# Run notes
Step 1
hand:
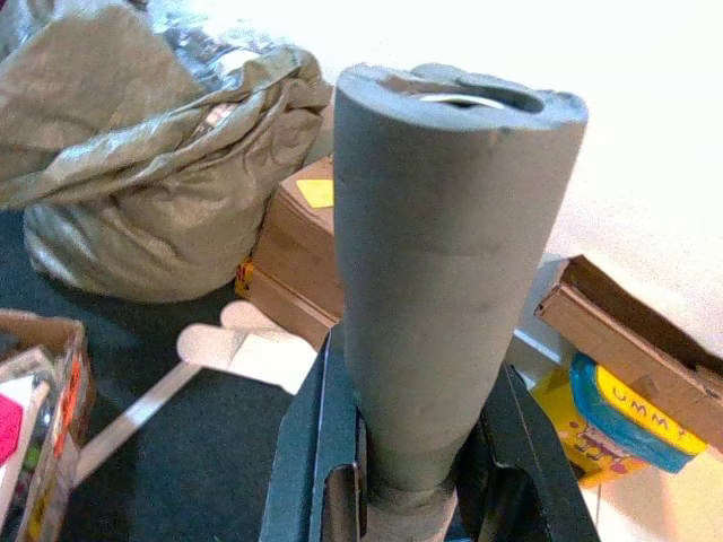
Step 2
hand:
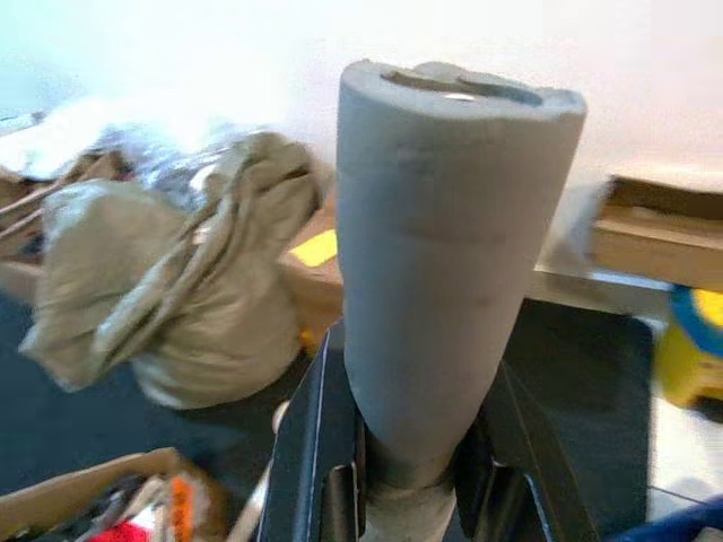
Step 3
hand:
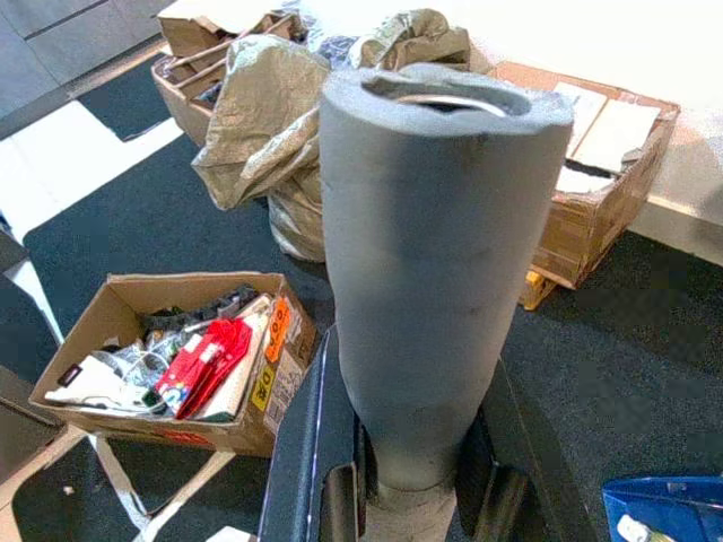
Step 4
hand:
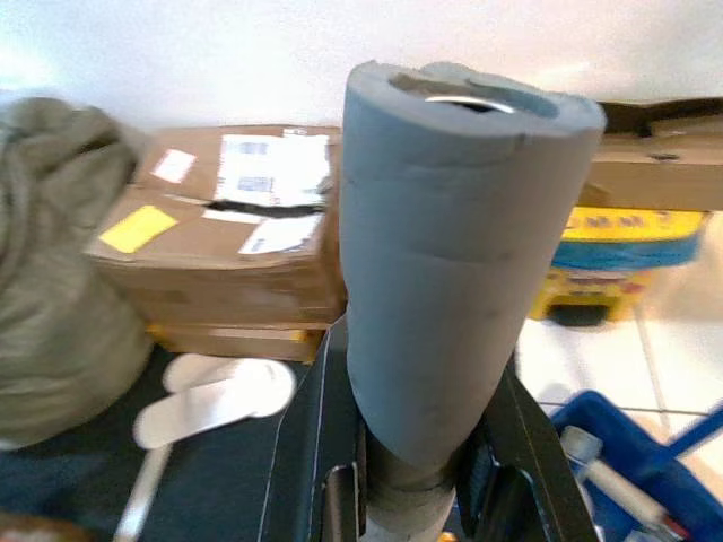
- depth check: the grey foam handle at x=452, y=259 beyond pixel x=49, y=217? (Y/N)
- N
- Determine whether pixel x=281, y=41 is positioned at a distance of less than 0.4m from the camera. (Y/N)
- N
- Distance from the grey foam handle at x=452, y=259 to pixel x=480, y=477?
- About 0.033m apart.
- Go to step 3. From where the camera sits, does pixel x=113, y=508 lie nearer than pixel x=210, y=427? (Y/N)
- N
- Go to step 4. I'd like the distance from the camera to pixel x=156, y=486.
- I'd say 0.792m.
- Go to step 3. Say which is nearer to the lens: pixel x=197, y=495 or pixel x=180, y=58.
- Going with pixel x=197, y=495.
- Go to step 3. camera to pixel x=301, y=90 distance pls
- Maybe 0.930m.
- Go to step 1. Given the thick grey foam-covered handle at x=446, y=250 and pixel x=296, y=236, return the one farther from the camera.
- Pixel x=296, y=236, it's more distant.
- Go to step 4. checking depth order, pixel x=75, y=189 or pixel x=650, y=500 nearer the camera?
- Pixel x=650, y=500, it seems.
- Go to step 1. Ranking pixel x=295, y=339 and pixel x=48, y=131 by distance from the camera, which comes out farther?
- That's pixel x=295, y=339.
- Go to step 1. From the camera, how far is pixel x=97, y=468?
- Looks like 0.688m.
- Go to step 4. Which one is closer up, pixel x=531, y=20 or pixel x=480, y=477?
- Pixel x=480, y=477.
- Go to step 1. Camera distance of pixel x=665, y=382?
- Roughly 0.809m from the viewpoint.
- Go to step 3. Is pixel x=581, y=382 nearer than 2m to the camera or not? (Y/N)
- Y
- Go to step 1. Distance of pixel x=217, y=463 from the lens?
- Pixel x=217, y=463 sits about 0.754m away.
